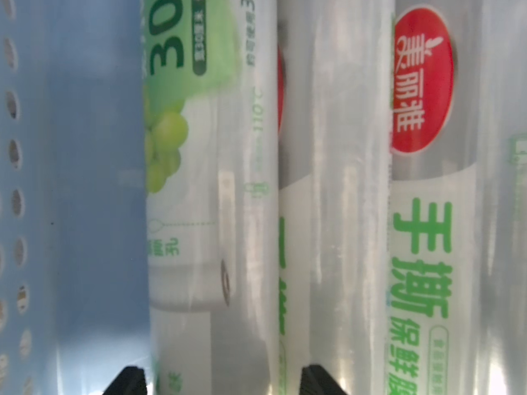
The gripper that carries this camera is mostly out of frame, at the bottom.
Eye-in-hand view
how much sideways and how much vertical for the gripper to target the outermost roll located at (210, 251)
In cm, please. left by 0.4 centimeters, up by 4.3 centimeters
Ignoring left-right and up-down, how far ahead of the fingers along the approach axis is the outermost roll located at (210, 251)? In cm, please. 1.1 centimeters
